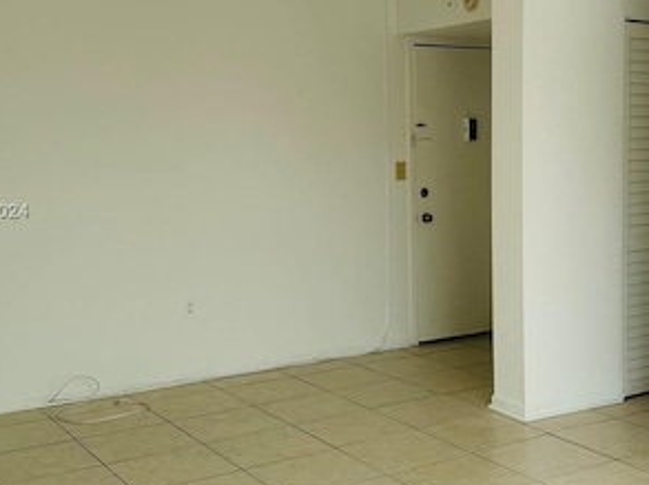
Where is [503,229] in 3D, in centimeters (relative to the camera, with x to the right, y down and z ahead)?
(90, -7, 476)

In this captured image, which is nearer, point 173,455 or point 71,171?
point 173,455

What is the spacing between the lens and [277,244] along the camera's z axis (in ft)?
19.8

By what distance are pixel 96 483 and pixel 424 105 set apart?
11.0ft

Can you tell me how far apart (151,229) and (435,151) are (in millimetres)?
2027

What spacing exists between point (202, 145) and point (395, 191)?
54.1 inches

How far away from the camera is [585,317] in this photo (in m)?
4.80

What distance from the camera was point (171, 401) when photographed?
545cm

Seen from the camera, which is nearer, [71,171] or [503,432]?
[503,432]

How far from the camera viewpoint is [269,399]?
5.39m

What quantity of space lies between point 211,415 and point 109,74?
6.40 ft

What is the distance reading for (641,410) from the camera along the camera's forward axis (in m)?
4.84

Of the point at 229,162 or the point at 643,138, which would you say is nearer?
the point at 643,138

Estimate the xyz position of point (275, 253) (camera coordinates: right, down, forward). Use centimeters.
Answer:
(-29, 7, 603)

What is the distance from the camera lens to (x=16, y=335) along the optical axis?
5.36m

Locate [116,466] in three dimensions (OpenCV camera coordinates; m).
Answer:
(-0.90, 0.99, 4.43)

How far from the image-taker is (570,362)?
480 cm

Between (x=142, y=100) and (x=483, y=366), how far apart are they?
8.50ft

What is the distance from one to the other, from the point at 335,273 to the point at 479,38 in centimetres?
188

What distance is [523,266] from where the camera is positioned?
4.64 metres

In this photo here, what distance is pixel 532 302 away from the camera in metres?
4.66
